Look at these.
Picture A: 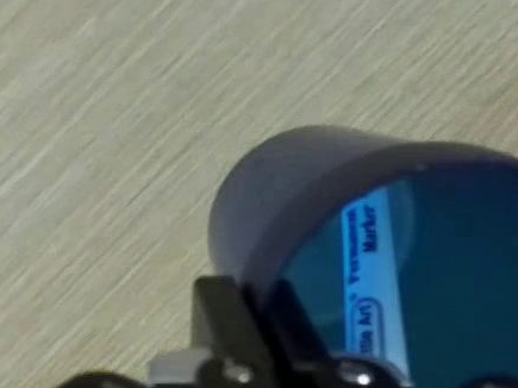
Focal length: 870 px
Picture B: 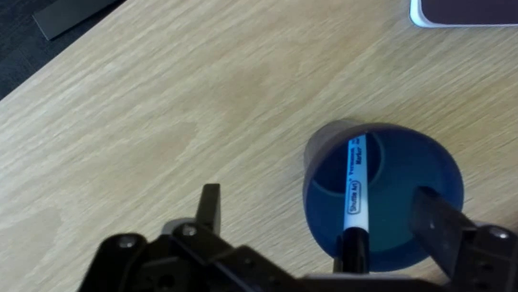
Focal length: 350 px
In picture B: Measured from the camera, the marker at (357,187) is 197 millimeters away.
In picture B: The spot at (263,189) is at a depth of 265 millimeters.
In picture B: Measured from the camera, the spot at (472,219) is 268 millimeters away.
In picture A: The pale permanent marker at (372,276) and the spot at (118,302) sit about 159 millimeters from each other.
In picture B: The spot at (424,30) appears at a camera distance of 237 millimeters.
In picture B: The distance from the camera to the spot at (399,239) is 194 millimeters.
